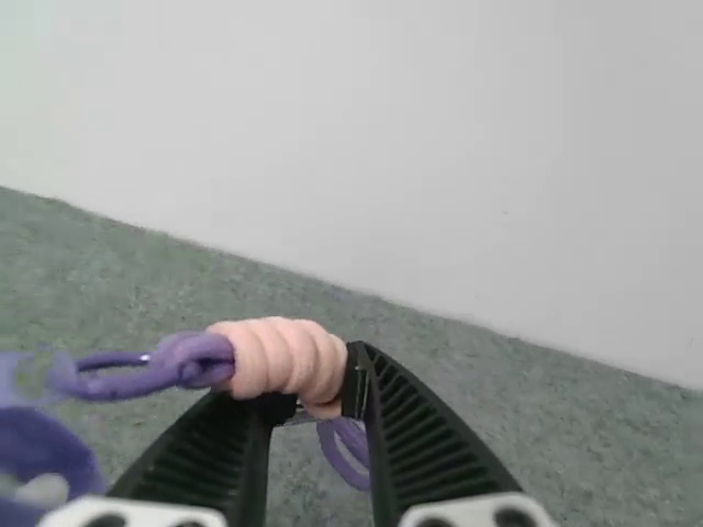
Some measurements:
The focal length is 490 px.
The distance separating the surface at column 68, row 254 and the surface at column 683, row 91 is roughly 502 millimeters.
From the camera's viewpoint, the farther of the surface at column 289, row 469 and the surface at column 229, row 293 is the surface at column 229, row 293.
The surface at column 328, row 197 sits 444 millimeters from the camera.
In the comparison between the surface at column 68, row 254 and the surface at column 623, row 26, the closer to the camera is the surface at column 623, row 26.
